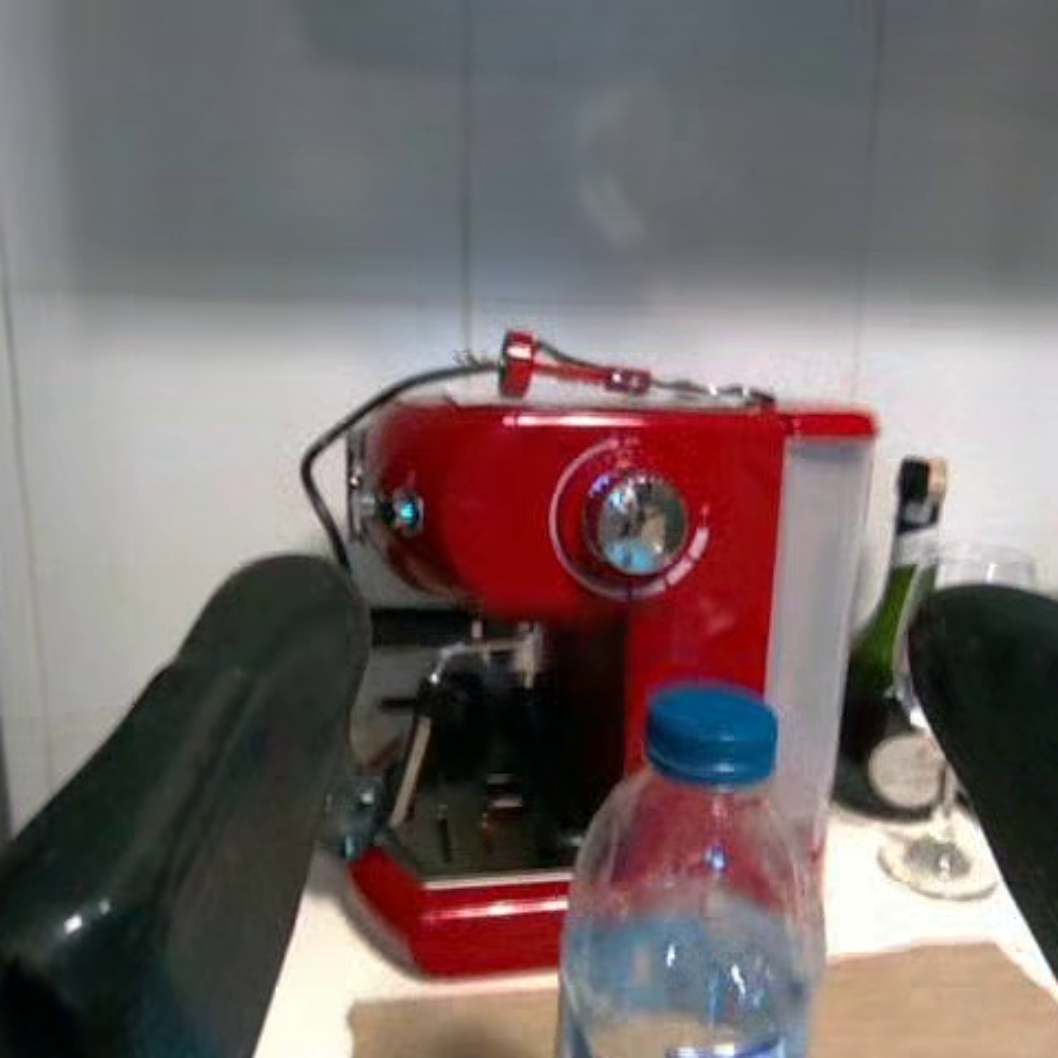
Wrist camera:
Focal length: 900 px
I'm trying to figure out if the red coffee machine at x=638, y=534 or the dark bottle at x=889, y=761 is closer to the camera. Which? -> red coffee machine
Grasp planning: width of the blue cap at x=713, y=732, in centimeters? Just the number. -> 2.8
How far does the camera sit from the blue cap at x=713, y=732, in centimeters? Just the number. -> 19.0
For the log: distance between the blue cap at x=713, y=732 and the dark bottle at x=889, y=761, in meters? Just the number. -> 0.419
